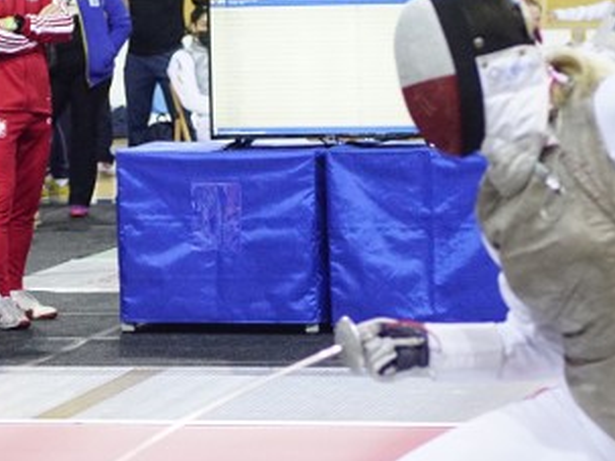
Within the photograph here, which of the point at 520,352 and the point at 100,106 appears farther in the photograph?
the point at 100,106

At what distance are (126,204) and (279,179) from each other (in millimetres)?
616

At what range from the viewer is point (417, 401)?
7339mm

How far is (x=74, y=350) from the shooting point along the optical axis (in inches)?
338

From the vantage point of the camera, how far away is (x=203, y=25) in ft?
49.2

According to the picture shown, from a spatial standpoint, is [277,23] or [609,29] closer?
[609,29]

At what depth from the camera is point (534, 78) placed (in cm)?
351

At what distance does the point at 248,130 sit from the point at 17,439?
2.47m

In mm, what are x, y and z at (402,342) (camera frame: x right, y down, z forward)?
(146, 171, 3556)

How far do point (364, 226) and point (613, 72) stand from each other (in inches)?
200

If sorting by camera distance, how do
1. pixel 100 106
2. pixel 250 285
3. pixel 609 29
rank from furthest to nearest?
pixel 100 106 → pixel 250 285 → pixel 609 29

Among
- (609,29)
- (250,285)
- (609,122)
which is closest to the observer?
(609,122)

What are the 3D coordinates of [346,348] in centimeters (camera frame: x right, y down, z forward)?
(6, 18, 356)

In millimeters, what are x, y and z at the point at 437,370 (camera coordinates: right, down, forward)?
(201, 217, 3600)

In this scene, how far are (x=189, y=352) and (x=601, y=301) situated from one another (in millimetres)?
5131

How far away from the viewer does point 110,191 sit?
15.7 metres

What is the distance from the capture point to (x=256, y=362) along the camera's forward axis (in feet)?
26.6

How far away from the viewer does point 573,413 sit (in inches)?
137

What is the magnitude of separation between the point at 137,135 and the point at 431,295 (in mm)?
5621

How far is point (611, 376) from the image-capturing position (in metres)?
3.42

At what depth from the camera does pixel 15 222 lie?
29.6 ft

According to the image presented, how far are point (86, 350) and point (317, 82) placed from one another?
4.43 feet

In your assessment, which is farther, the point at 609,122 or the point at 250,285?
the point at 250,285
